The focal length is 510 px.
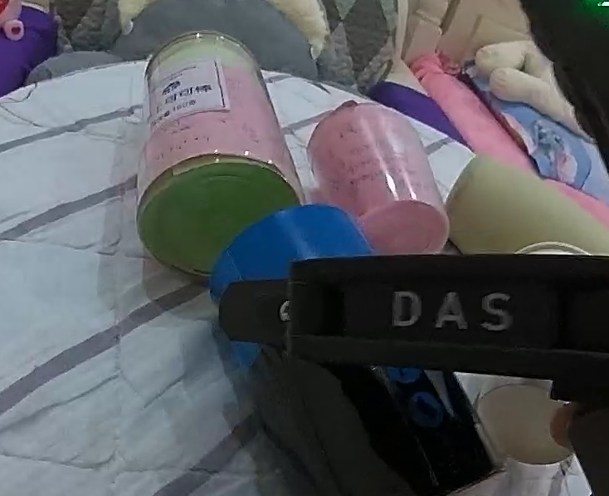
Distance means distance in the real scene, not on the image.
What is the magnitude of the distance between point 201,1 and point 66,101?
57.9 centimetres

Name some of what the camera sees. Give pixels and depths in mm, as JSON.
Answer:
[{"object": "striped quilt", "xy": [2, 351], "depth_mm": 150}]

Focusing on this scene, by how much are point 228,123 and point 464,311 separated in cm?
13.5

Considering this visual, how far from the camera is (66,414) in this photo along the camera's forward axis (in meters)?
0.144

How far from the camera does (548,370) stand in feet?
0.232

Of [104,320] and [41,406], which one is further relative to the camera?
[104,320]

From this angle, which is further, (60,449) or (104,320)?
(104,320)

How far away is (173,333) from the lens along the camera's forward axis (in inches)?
7.29

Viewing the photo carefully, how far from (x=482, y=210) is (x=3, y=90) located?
0.587 meters

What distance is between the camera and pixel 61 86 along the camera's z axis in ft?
0.963

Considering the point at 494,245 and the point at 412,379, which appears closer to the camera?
the point at 412,379

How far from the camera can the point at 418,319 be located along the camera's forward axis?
8.6 centimetres

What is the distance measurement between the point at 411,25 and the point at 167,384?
118.8cm

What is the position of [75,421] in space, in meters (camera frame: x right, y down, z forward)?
(-0.072, 0.054, 0.143)

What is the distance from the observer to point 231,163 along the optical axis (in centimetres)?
17.7

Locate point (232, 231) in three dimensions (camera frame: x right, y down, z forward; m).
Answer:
(-0.027, -0.006, 0.193)

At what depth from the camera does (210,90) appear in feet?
0.683

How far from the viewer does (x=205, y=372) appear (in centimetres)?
17.8
